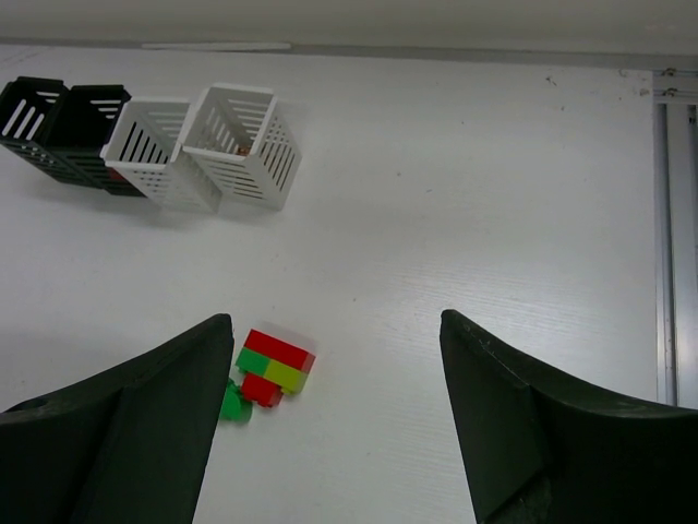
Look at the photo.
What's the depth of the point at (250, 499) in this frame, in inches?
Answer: 15.7 in
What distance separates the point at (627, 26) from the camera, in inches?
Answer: 19.0 in
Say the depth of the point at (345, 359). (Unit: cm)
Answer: 42.9 cm
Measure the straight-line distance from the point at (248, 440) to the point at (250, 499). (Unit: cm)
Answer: 5.2 cm
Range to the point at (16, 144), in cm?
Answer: 47.4 cm
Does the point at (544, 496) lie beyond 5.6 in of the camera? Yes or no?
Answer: no
